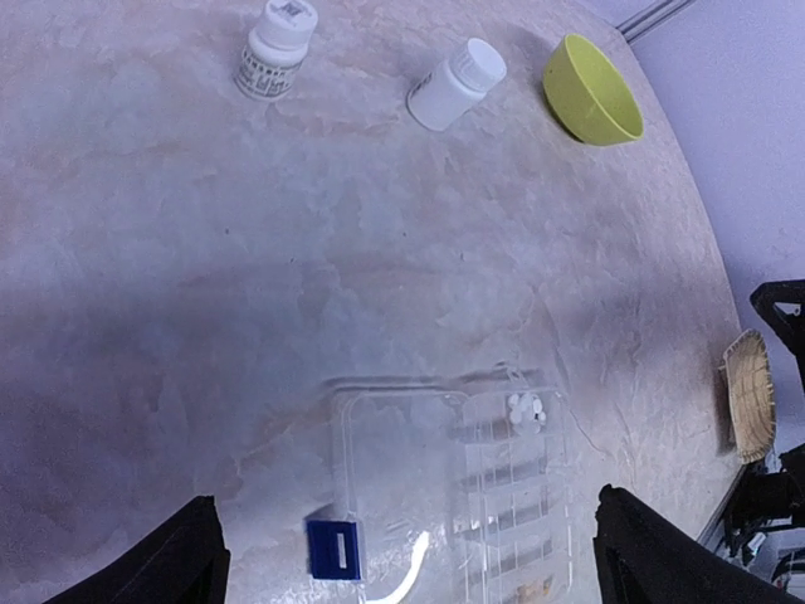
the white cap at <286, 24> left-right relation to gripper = left
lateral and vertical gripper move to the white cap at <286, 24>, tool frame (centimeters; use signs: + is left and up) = [5.1, 12.3]
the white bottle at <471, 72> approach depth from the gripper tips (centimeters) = 18.5
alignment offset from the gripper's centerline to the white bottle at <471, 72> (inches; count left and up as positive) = [-1.4, 4.1]
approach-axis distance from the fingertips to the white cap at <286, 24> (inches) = 5.2
